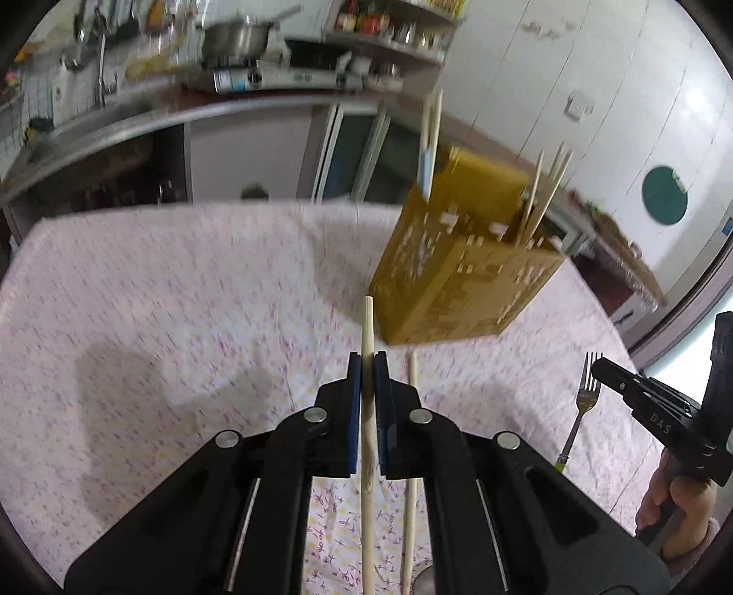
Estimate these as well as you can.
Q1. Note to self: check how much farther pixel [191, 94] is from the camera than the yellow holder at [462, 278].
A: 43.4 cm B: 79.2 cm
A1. A

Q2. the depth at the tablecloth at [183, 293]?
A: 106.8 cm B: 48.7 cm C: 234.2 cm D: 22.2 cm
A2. D

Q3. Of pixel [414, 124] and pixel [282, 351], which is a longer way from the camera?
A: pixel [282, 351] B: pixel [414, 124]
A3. B

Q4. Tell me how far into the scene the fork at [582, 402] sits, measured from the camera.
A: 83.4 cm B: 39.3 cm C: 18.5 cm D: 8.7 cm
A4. C

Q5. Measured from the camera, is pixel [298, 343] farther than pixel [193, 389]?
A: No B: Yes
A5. B

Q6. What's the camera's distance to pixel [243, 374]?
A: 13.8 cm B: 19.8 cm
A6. B

